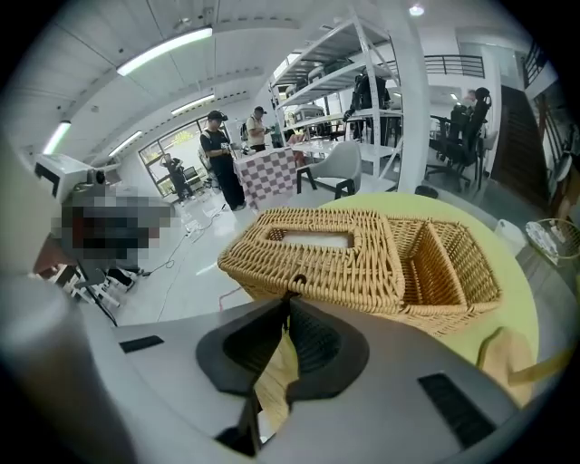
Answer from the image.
[request] Is the spot at (195, 173) or the spot at (179, 297) the nearer one?
[reply] The spot at (179, 297)
[request] Taking the spot at (347, 174) as the reference, how far behind it is the spot at (285, 175) in depth? Round it.
[reply] Around 0.6 meters
[request] Need depth of the spot at (270, 170) from the camera. Round it.
[reply] Around 1.4 meters
[request] Judge whether the spot at (227, 233) lies more than 3.2 meters away from the camera. Yes or no?
[reply] No
[request] Give the depth of the spot at (176, 155) relative to the camera. Round it.
[reply] Around 3.7 meters
[request] How far off is the spot at (347, 174) from the spot at (285, 175)? Round it.
[reply] Around 0.8 meters
